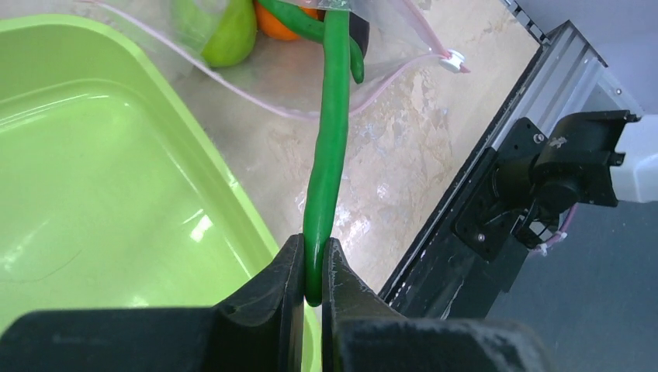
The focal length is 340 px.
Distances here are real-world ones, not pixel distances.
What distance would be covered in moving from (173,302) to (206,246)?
58 millimetres

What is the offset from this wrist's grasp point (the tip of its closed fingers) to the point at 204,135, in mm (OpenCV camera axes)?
(-92, -65, 110)

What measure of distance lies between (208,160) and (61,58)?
0.14 metres

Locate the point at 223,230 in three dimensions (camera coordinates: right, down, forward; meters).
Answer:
(-0.107, 0.042, 0.325)

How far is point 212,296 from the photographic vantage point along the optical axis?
31.7 centimetres

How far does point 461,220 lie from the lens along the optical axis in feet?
1.32

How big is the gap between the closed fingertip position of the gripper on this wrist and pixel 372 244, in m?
0.24

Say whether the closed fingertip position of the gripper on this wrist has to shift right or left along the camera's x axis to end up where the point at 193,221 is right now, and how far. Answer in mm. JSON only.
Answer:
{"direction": "left", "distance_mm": 127}

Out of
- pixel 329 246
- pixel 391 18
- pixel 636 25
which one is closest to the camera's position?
pixel 329 246

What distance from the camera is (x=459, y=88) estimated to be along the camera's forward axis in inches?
17.42

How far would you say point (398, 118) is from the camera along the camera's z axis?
408 millimetres

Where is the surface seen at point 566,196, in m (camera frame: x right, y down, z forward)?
(0.219, 0.009, 0.313)

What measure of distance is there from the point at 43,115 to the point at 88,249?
0.12 meters

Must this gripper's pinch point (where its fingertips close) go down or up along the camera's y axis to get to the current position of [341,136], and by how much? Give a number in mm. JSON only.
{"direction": "up", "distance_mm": 49}

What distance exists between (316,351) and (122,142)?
33.3cm

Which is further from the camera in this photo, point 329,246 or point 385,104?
point 385,104

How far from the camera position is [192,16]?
0.28 m

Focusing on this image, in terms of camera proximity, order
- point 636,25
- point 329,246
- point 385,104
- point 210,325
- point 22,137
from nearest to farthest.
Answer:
1. point 210,325
2. point 329,246
3. point 22,137
4. point 385,104
5. point 636,25

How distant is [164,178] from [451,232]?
1.058 ft

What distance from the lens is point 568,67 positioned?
50.5 centimetres

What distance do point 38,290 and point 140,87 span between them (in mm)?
190

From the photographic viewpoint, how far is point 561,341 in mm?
431

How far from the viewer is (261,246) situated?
0.28 m

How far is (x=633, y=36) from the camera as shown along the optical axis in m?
0.48

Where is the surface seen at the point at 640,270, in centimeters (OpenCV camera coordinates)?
(45.3, 12.2, 48.9)

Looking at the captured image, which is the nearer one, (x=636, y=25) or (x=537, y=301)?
(x=537, y=301)
